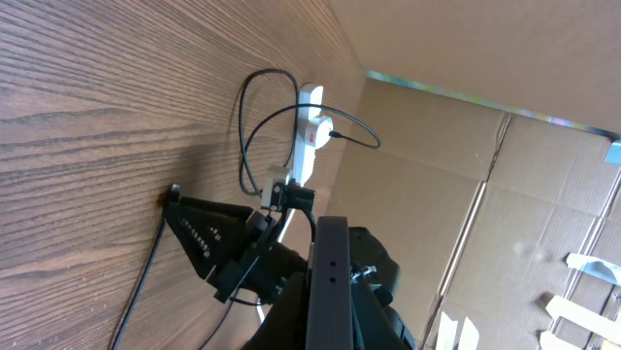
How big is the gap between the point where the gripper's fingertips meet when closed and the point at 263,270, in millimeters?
227

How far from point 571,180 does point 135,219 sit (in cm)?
107.5

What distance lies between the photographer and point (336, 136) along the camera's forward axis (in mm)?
612

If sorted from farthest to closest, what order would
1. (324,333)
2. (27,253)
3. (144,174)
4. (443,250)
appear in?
1. (443,250)
2. (144,174)
3. (27,253)
4. (324,333)

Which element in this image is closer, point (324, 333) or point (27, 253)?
point (324, 333)

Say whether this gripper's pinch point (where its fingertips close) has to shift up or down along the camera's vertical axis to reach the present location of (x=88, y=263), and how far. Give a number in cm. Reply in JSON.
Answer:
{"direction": "down", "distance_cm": 4.2}

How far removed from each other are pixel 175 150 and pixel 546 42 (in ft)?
1.89

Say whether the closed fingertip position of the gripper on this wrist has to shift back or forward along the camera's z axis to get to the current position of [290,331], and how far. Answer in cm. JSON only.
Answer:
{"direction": "back", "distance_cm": 3.3}

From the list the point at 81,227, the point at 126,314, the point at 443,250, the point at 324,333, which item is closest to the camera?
the point at 324,333

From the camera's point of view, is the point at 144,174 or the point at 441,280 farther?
the point at 441,280

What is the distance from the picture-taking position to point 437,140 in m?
0.99

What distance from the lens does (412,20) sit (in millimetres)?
555

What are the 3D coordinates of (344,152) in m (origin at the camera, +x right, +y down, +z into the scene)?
(0.114, -0.079, 1.075)

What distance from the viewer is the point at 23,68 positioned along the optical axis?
18.4cm

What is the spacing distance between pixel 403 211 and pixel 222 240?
82.6 cm

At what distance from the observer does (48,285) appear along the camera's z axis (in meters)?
0.24

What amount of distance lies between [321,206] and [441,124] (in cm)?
45.6

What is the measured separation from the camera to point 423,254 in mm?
1013

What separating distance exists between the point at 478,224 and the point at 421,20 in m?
0.67

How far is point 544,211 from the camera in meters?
0.91

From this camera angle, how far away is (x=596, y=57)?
50.3 cm

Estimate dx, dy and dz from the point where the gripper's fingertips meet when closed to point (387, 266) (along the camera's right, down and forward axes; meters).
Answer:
(0.071, 0.050, 0.195)

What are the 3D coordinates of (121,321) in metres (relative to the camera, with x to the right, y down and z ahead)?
(-0.197, 0.151, 0.325)

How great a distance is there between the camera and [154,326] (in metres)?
0.38

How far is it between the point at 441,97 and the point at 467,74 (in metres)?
0.23

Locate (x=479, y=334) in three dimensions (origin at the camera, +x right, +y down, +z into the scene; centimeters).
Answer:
(52.1, 49.2, 96.7)

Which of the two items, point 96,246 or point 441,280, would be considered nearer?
point 96,246
